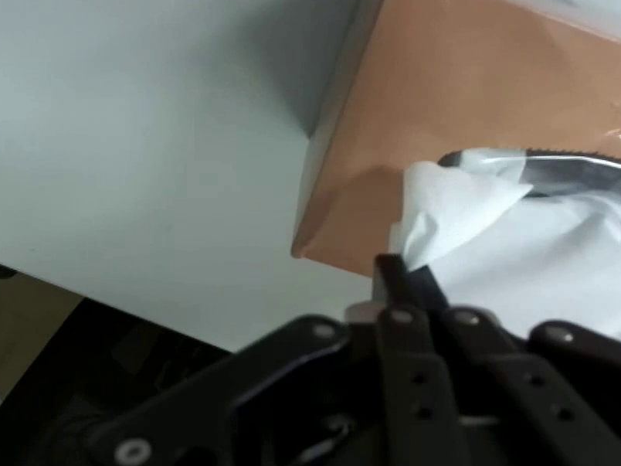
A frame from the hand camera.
Prompt: Does the spot at [500, 24] appear closer to the camera than the spot at [164, 54] in this picture? Return a boolean.
Response: true

Prompt: Is the spot at [288, 300] nearer than 7 inches to the camera or not? Return a boolean.
Response: false

Prompt: Measured from the camera, is the white tissue at pixel [576, 260] farther than the spot at [446, 390]? Return a boolean.
Response: true

Prompt: Estimate depth: the spot at [8, 375]. Use inches.
Response: roughly 69.5 inches

Prompt: At what distance from the camera does the spot at [90, 151] appear (inches)?
Response: roughly 14.0 inches

